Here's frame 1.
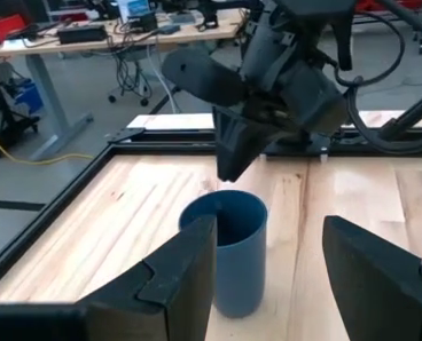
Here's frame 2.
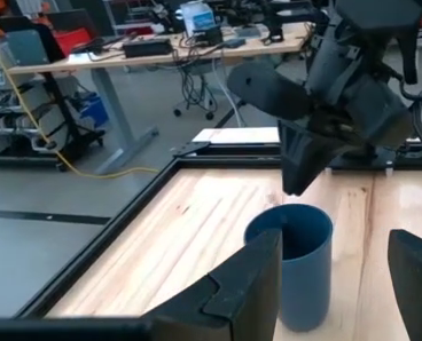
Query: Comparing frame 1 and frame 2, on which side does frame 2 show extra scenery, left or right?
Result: Left
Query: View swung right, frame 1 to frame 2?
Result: No
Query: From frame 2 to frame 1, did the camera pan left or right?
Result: Right
